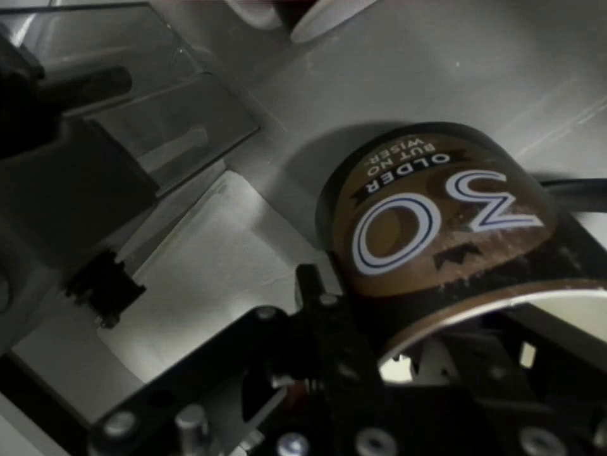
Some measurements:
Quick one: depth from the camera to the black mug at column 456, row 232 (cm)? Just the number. 12.6
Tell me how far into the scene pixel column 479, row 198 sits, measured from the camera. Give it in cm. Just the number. 13.2
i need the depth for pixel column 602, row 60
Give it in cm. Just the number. 18.1
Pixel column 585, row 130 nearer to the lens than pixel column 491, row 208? no
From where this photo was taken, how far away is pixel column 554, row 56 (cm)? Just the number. 18.4
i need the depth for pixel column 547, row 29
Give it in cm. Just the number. 18.0
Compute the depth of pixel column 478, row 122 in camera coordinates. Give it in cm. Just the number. 20.1
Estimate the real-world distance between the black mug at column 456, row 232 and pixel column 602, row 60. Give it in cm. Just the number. 11.2
